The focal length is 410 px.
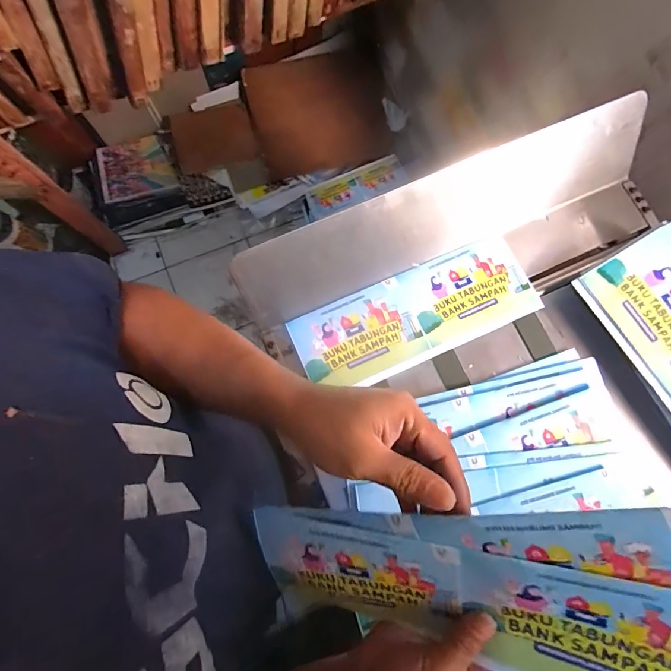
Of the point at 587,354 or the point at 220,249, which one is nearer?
the point at 587,354

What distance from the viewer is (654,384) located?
1.540 feet

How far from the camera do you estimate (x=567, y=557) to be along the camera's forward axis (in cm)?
24.1

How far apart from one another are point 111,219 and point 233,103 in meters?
0.603

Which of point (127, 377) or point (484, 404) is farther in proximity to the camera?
point (484, 404)

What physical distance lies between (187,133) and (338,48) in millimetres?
623

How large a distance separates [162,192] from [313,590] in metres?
1.450

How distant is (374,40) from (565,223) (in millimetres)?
1184

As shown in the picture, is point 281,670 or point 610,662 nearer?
point 610,662

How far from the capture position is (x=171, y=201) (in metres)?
1.457

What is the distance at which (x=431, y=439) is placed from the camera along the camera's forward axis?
263 mm

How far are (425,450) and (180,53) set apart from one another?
99.9 cm

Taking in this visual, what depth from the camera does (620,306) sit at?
480mm

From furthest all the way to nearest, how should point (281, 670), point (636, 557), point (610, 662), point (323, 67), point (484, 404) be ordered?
point (323, 67), point (484, 404), point (281, 670), point (610, 662), point (636, 557)

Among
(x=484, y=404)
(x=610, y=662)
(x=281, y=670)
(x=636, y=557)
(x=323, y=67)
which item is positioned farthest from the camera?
(x=323, y=67)

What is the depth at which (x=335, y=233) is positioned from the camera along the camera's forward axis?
479 mm

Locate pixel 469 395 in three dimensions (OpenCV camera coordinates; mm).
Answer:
(159, 72, 484)

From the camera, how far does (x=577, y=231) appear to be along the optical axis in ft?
1.808

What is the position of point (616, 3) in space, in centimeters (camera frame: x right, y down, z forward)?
(69.5, -82.1, 100.6)

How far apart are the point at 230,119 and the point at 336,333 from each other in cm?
133.8

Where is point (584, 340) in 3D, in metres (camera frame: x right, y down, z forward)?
(0.309, 0.006, 0.506)

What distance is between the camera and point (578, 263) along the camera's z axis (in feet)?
1.779

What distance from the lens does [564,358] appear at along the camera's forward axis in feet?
1.643
